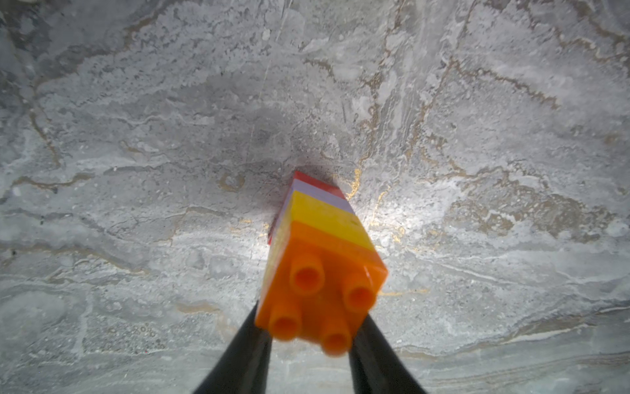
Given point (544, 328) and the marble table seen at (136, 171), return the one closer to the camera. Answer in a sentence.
When point (544, 328) and the marble table seen at (136, 171) are compared by distance to the camera, the closer is the marble table seen at (136, 171).

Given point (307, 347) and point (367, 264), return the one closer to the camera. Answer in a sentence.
When point (307, 347) and point (367, 264) are compared by distance to the camera, the closer is point (367, 264).

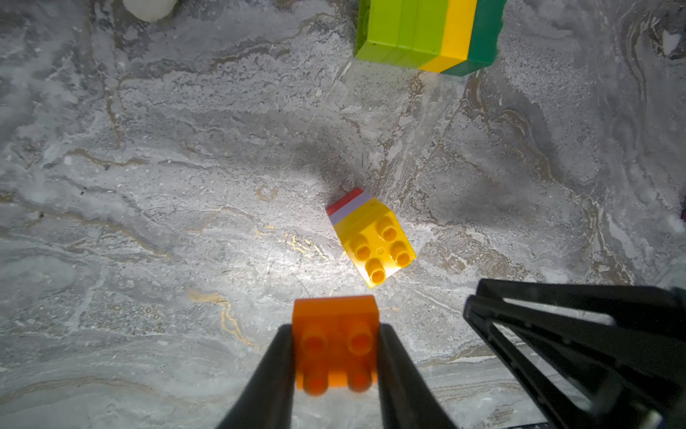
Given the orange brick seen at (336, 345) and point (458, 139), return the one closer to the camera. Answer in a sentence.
When the orange brick seen at (336, 345) and point (458, 139) are compared by distance to the camera, the closer is the orange brick seen at (336, 345).

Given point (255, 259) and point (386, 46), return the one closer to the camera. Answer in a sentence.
When point (255, 259) and point (386, 46) are compared by distance to the camera, the closer is point (386, 46).

